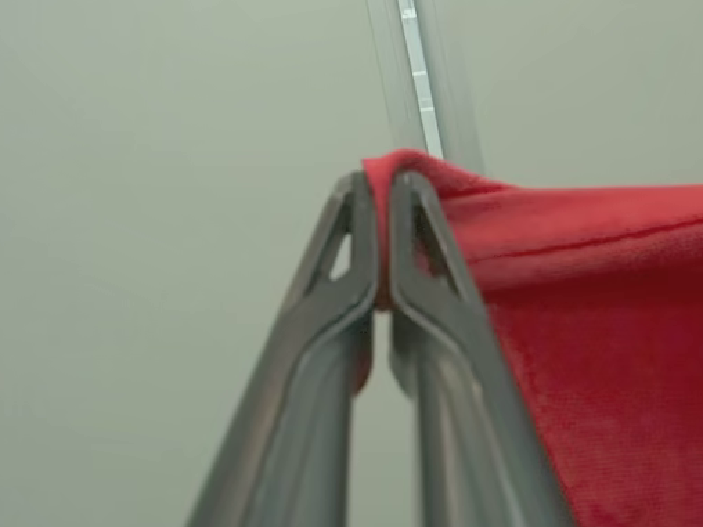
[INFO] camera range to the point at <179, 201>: 63.9 cm
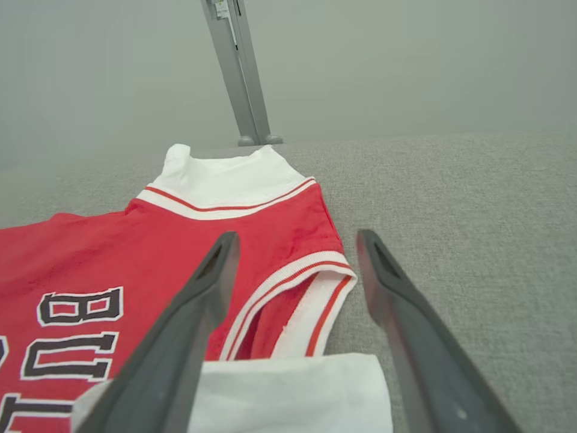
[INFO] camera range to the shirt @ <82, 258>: 22.7 cm
